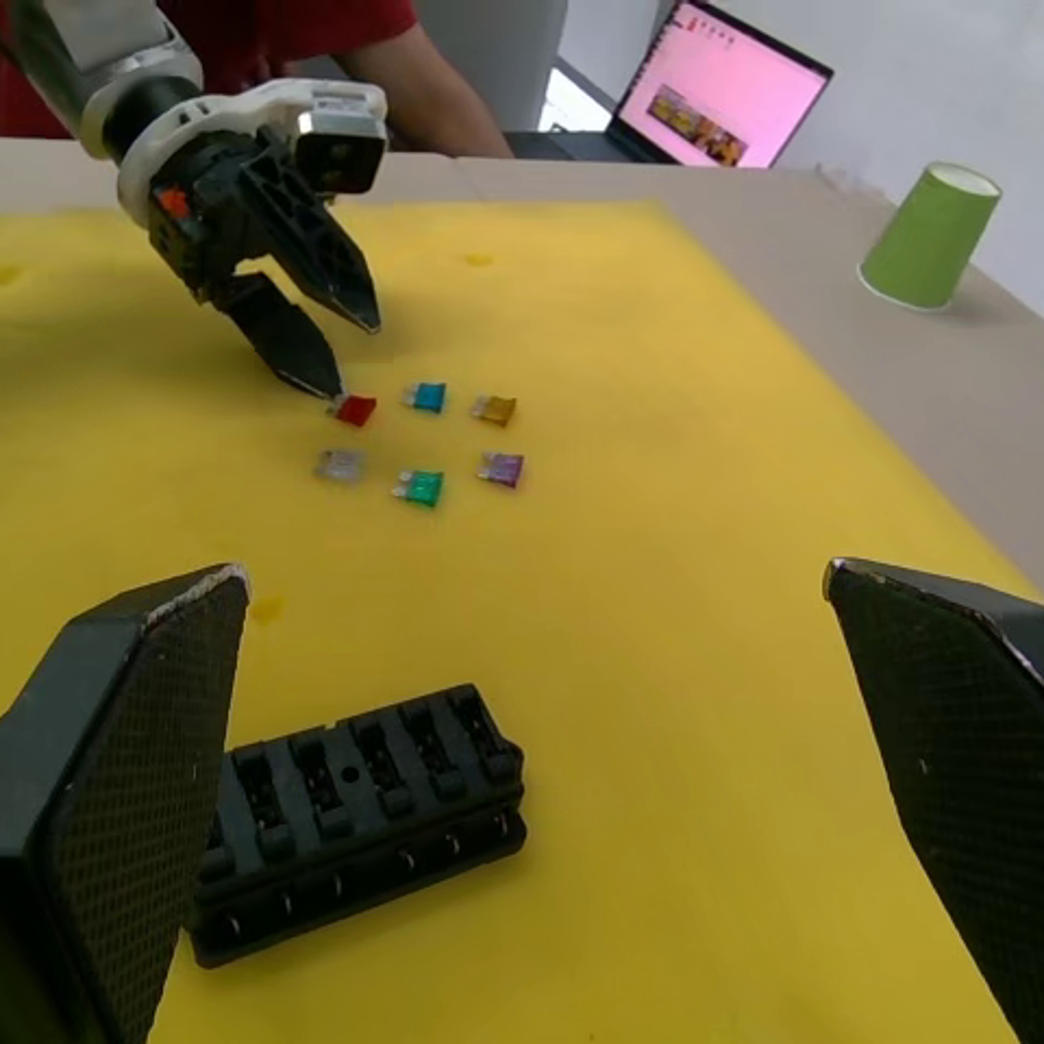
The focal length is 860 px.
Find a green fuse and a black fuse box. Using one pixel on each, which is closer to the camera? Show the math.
Green fuse: pixel (423, 488), depth: about 33.7 cm
Black fuse box: pixel (344, 816), depth: about 20.9 cm
Depths: 20.9 < 33.7
Closer to the camera: black fuse box
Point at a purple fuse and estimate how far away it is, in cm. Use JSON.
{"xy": [499, 466], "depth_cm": 35.3}
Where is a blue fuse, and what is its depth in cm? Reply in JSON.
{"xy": [427, 396], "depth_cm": 37.8}
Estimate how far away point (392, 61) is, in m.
0.87
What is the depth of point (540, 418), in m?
0.39
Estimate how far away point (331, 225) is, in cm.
32.0
